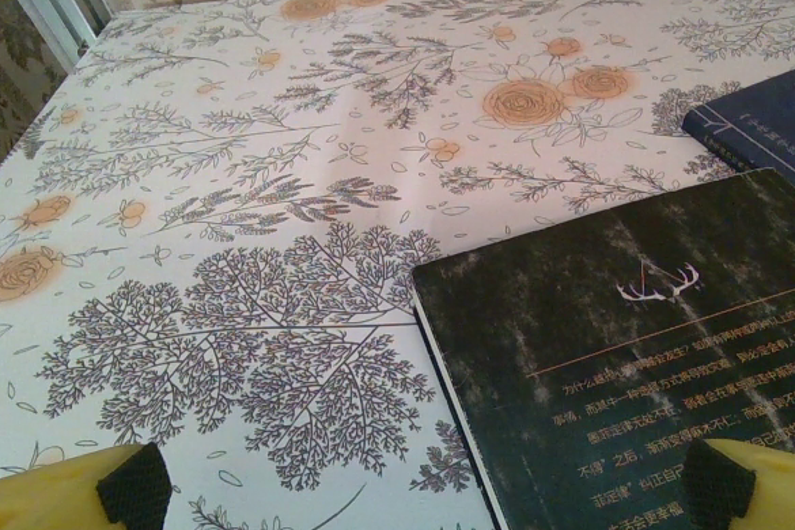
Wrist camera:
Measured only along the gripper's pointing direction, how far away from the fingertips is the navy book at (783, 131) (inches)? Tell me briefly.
Looks like 6.0 inches.
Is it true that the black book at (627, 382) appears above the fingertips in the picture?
Yes.
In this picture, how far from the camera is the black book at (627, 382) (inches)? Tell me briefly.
Close to 5.8 inches.
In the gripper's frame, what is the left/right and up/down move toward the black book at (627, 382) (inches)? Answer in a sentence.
It's 2.3 inches to the right and 0.8 inches down.
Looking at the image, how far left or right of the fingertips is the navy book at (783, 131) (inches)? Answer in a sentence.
It's 5.9 inches to the right.
